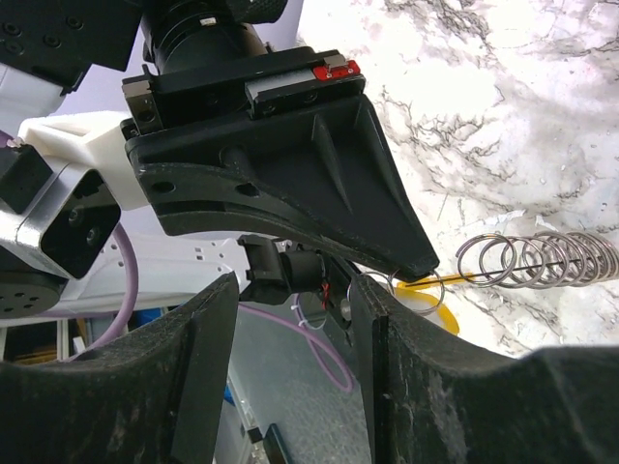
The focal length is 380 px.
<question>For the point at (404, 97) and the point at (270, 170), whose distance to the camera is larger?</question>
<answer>point at (404, 97)</answer>
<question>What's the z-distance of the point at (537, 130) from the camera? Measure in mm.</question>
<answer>301</answer>
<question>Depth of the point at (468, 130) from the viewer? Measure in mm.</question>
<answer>355</answer>
